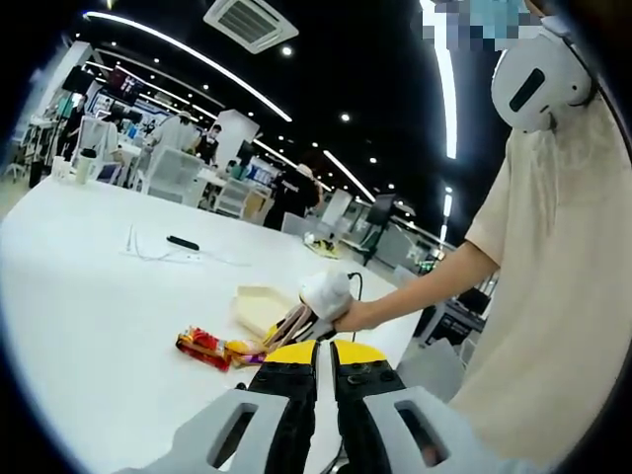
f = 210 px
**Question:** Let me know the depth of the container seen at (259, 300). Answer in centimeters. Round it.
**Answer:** I'd estimate 53 cm.

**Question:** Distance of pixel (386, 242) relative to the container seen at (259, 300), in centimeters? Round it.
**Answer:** It comes to 527 cm.

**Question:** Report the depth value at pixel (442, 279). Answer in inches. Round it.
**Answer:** Its depth is about 13 in.

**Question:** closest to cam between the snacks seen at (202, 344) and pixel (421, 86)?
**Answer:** The snacks seen at (202, 344), it seems.

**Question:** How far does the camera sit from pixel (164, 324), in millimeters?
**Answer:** It's 272 mm away.

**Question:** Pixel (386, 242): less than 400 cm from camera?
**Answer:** No.

